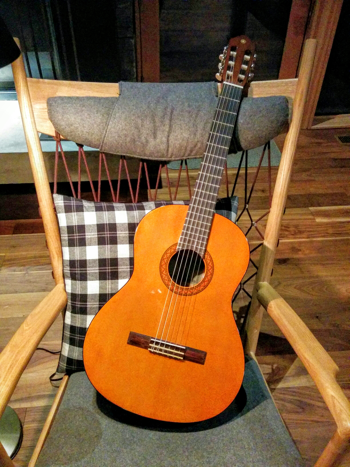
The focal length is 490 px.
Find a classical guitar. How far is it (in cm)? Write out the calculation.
Position in the image: (181, 293)
Opposite edges: (150, 417), (242, 36)
Span in pixels = √((242 − 150)² + (417 − 36)²) = 392 px
Physical span ≈ 95.0 cm
Depth = focal length × physical span ÷ span in pixels = 490 × 95.0 ÷ 392 = 118.8 cm
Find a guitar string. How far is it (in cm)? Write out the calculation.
Position in the image: (218, 172)
Opposite edges: (180, 342), (243, 71)
Span in pixels = √((243 − 180)² + (342 − 71)²) = 278 px
Physical span ≈ 68.3 cm
Depth = focal length × physical span ÷ span in pixels = 490 × 68.3 ÷ 278 = 120.4 cm
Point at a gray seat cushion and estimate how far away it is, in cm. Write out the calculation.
Position in the image: (163, 119)
Opposite edges: (49, 117), (288, 119)
Span in pixels = √((288 − 49)² + (119 − 117)²) = 239 px
Physical span ≈ 59.3 cm
Depth = focal length × physical span ÷ span in pixels = 490 × 59.3 ÷ 239 = 121.6 cm
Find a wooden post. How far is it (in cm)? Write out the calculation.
Position in the image: (280, 198)
Opposite edges: (247, 352), (310, 39)
Span in pixels = √((310 − 247)² + (352 − 39)²) = 319 px
Physical span ≈ 82.4 cm
Depth = focal length × physical span ÷ span in pixels = 490 × 82.4 ÷ 319 = 126.6 cm
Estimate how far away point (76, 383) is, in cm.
125.2
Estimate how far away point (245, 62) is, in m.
1.249
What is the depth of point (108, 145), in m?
1.229
